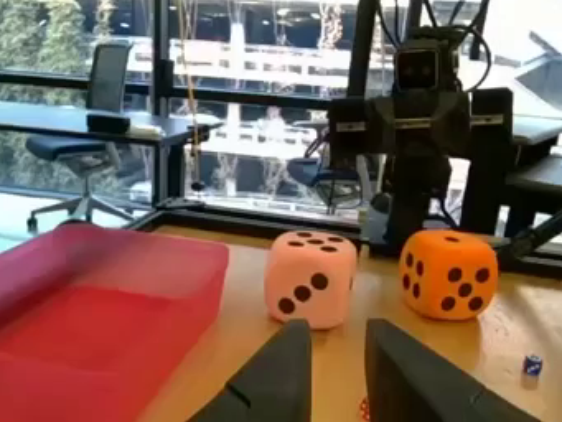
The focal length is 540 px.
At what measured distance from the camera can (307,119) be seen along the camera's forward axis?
2.89 meters

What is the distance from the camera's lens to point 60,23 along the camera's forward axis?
301.5 centimetres

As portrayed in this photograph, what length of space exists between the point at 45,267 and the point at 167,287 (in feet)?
0.43

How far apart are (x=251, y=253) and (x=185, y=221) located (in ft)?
0.53

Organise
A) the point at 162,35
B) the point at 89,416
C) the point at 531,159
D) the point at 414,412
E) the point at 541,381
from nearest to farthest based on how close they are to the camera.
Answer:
the point at 414,412
the point at 89,416
the point at 541,381
the point at 531,159
the point at 162,35

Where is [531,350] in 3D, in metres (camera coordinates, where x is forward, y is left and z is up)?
(0.529, -0.254, -0.142)

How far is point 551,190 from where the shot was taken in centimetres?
91.1

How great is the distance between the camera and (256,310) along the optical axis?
0.57 meters

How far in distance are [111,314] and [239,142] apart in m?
2.50

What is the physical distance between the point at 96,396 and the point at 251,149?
2.70m

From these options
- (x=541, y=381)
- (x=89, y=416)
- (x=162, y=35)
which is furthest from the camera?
(x=162, y=35)

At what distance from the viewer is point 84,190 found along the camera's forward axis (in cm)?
297.9

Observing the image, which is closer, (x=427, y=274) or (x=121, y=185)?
(x=427, y=274)

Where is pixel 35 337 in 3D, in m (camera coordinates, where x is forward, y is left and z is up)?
(0.496, 0.233, -0.120)

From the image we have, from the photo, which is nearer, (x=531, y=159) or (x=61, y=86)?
(x=531, y=159)

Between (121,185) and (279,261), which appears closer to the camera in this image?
(279,261)

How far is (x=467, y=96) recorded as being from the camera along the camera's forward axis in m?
0.58

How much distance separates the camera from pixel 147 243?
58.5cm

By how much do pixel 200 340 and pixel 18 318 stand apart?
0.612 feet

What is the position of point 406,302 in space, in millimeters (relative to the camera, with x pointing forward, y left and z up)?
(621, -147, -108)

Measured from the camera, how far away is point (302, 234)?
1.872 ft

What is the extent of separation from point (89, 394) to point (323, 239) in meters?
0.29

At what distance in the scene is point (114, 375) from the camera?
342 mm
